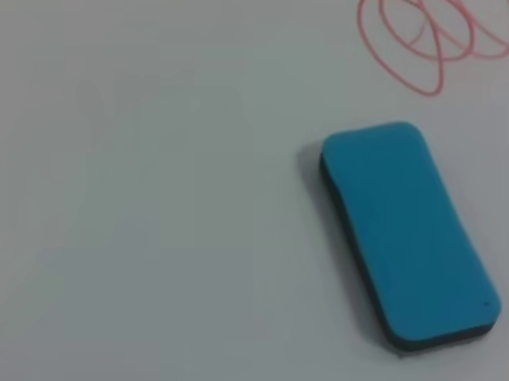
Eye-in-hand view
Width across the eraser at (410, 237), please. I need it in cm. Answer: approximately 5 cm
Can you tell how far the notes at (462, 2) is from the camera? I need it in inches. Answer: approximately 19 in
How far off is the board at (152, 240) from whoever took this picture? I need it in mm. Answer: approximately 385 mm
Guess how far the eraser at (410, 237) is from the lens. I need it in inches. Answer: approximately 15 in
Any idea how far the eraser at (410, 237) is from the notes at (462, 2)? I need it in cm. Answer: approximately 16 cm
